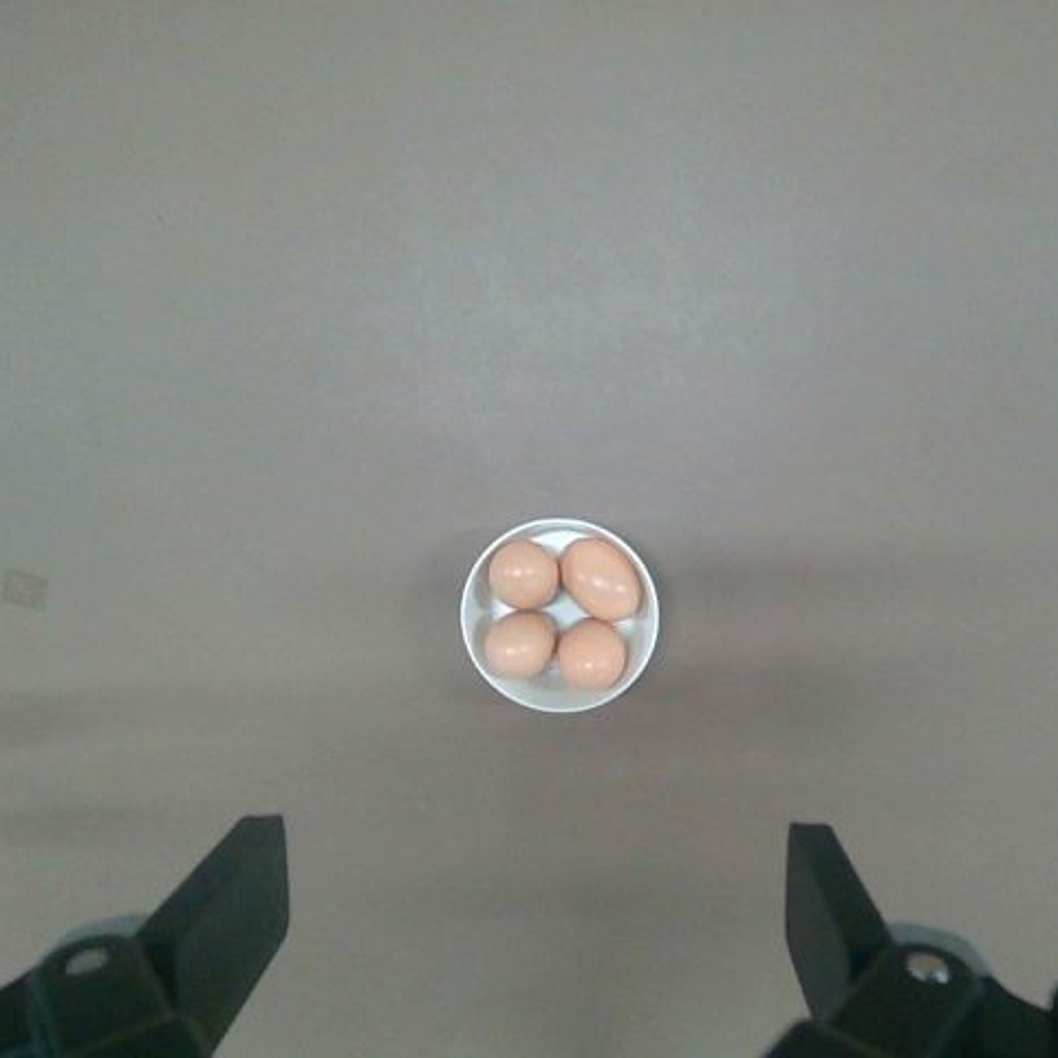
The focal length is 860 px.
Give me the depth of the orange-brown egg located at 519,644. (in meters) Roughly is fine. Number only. 0.51
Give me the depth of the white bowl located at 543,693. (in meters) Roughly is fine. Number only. 0.53
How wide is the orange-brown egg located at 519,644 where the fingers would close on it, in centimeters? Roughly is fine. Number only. 4
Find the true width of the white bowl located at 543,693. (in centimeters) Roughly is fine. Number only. 12
